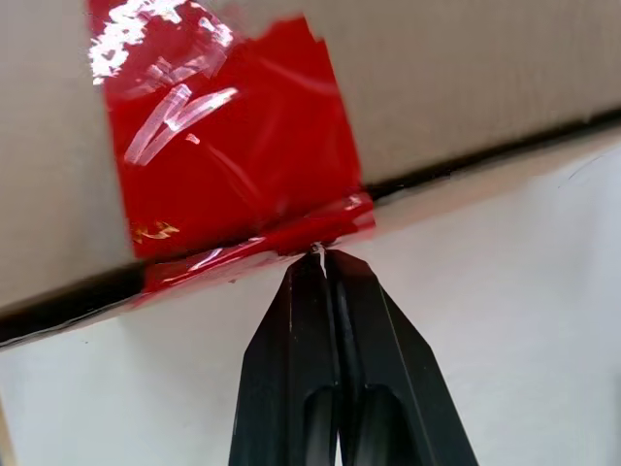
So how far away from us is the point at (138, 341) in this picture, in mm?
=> 109 millimetres
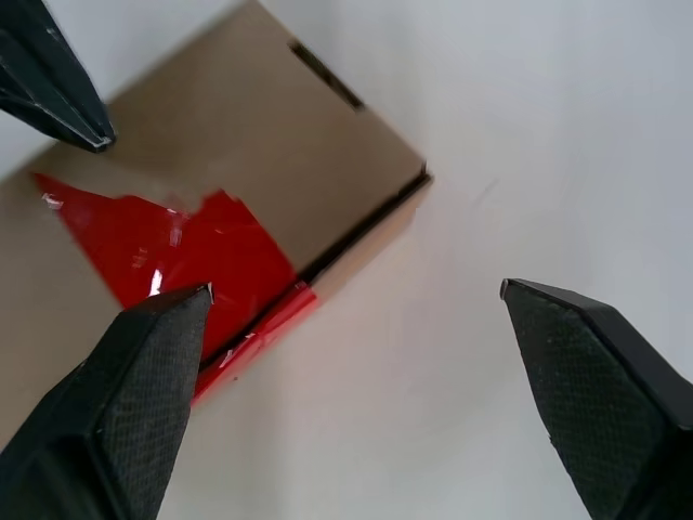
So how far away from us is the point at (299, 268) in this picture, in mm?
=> 121 millimetres
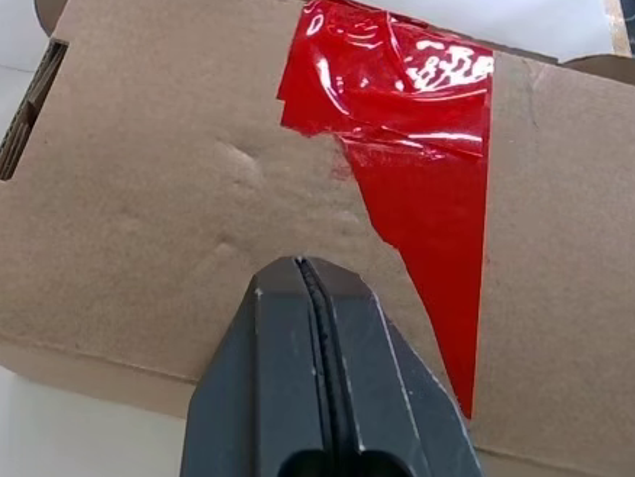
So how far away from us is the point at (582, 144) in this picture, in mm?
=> 126 millimetres
